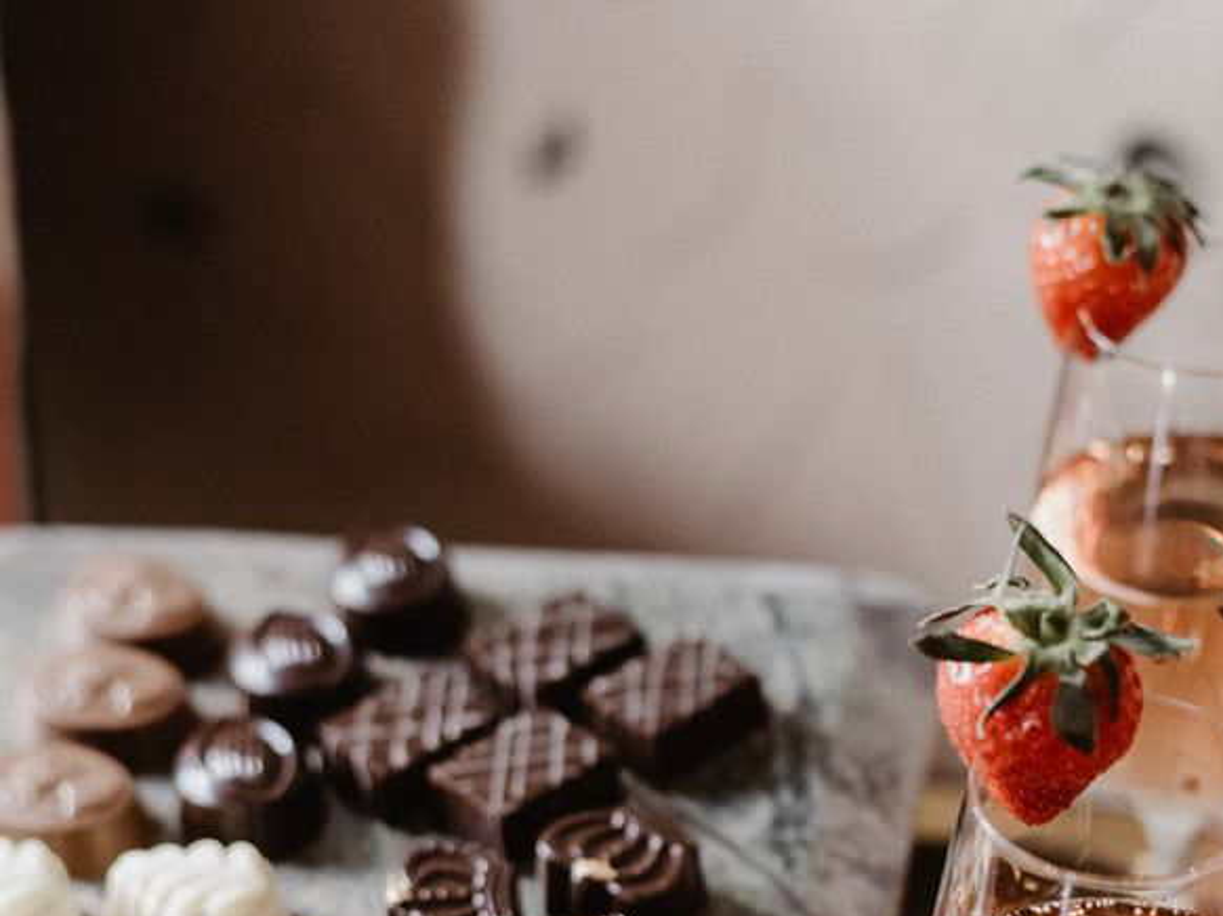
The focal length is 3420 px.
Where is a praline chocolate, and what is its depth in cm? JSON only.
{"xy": [522, 780], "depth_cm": 67.1}
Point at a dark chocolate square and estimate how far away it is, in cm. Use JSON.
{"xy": [675, 706], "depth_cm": 68.7}
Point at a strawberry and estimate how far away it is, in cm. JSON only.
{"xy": [1039, 681], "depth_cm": 51.5}
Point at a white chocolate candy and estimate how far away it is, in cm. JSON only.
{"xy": [198, 902], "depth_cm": 63.8}
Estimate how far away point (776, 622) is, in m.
0.74
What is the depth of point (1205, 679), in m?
0.62
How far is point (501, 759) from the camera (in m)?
0.68
